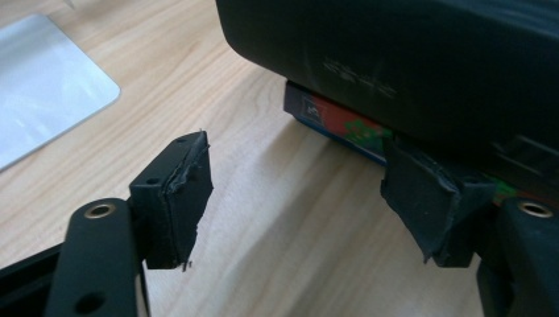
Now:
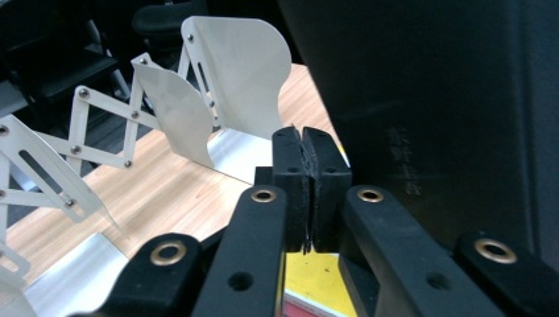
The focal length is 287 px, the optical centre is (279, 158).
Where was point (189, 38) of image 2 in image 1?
out of view
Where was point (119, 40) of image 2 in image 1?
out of view
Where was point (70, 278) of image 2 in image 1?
out of view
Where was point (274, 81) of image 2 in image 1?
out of view
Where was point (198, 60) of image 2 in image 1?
out of view
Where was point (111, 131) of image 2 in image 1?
out of view
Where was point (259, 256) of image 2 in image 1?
on the gripper
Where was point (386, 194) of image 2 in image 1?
on the gripper
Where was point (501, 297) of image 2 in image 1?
on the gripper
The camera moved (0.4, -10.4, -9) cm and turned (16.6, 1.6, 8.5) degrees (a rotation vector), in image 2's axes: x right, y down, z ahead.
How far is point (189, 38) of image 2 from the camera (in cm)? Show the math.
Match in image 1: out of view, so can't triangulate
Depth by eye: about 35.8 cm
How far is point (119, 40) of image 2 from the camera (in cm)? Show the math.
Match in image 1: out of view, so can't triangulate
Depth by eye: about 181.4 cm
